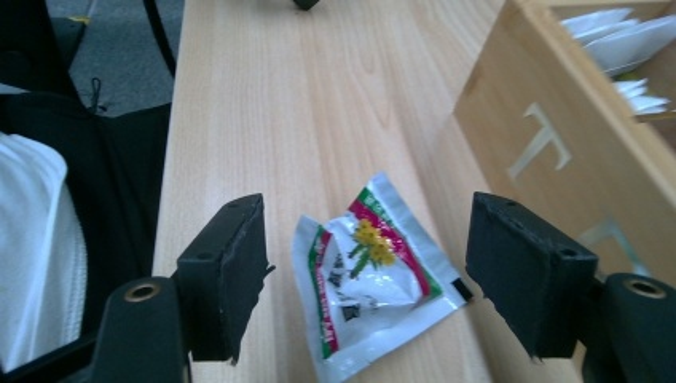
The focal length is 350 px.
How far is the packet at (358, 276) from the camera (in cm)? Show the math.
Physical size ~ 6.2 cm
Opposite edges: (305, 310), (426, 234)
Size in the image = sqrt((426 - 305)**2 + (310 - 234)**2) = 143 px
Distance from the camera = focal length * physical size / size in the image = 350 * 6.2 / 143 = 15.2 cm
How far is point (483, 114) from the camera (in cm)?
18.7
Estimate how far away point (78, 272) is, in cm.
17.3
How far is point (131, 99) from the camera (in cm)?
103.4
